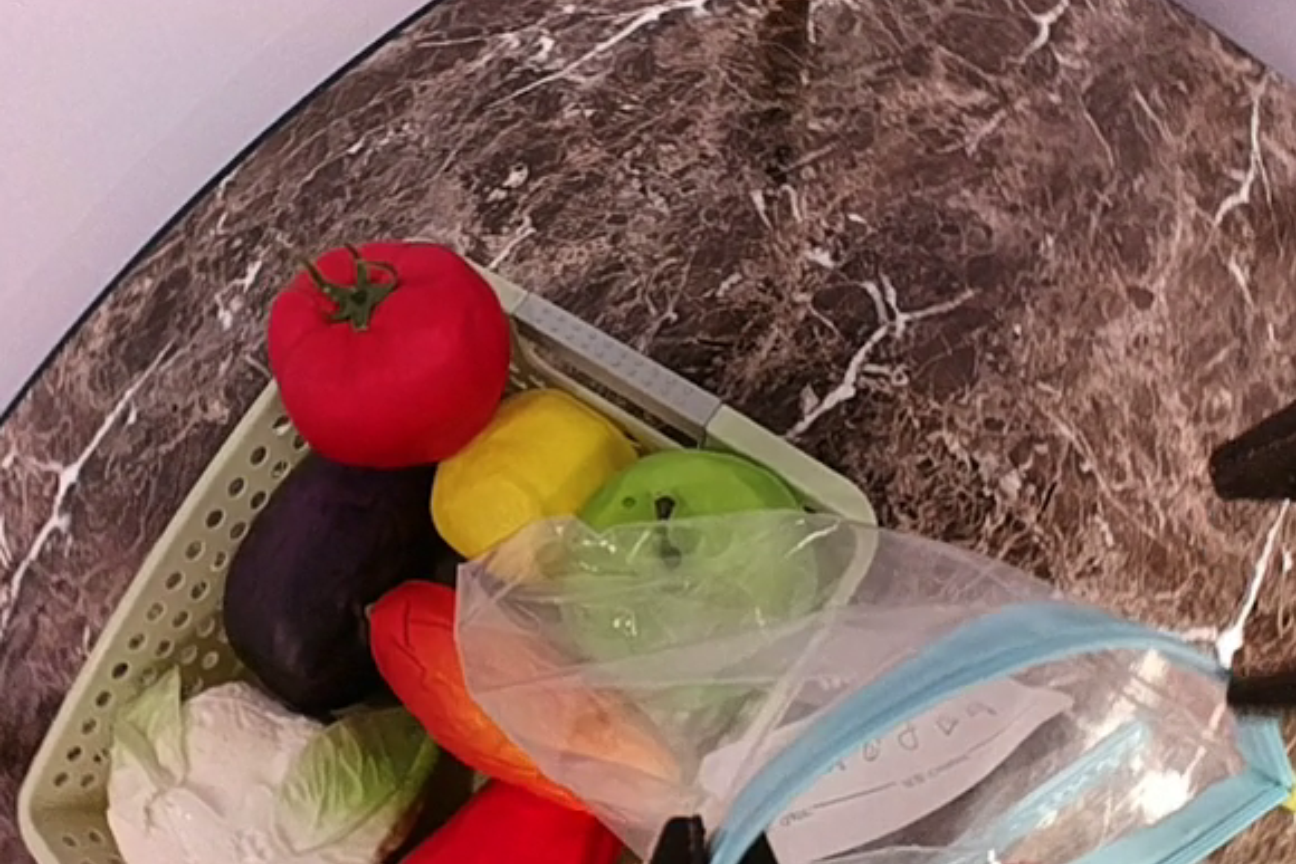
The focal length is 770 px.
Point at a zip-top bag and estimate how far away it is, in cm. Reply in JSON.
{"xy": [872, 697], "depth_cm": 8.5}
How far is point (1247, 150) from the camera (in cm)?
38.2
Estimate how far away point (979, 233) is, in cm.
35.9
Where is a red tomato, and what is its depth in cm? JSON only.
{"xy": [389, 336], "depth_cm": 21.0}
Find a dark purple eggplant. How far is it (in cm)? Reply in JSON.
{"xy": [345, 534], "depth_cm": 24.4}
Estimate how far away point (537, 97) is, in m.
0.402
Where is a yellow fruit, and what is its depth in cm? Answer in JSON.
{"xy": [544, 456], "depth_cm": 24.7}
